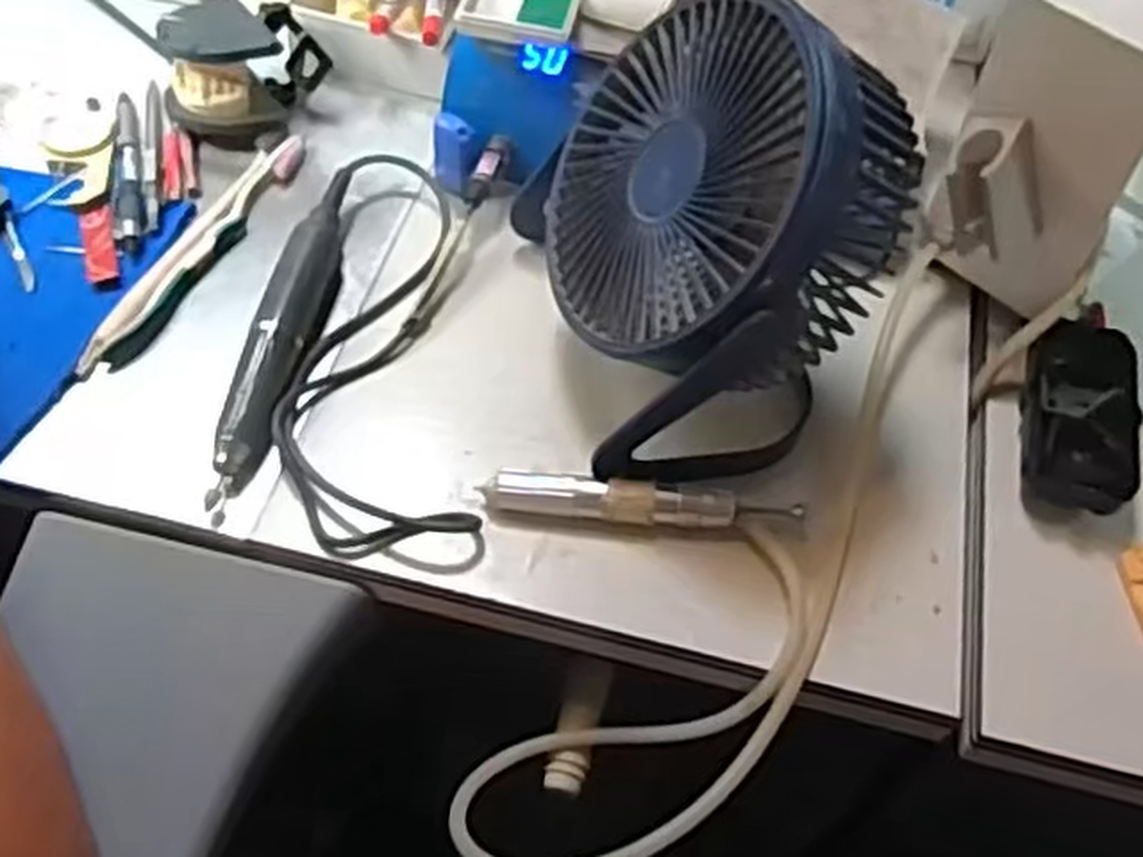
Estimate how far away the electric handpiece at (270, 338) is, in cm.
54.3
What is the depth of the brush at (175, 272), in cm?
57.5
